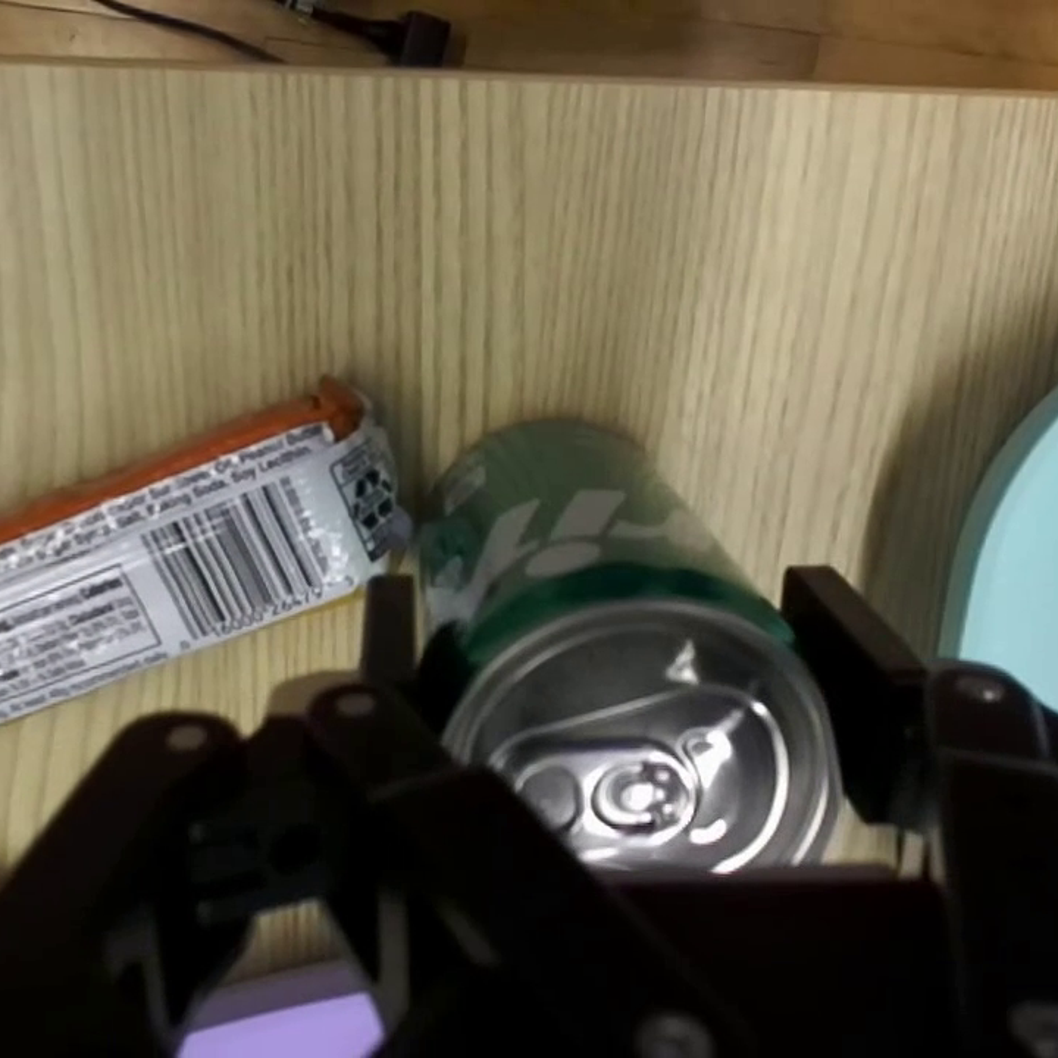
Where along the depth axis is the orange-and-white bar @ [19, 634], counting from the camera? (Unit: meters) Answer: About 0.215 m from the camera.
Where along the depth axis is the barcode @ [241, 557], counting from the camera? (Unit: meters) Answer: About 0.210 m from the camera.
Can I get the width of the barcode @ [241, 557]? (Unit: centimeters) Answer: Somewhere near 3.1 cm.
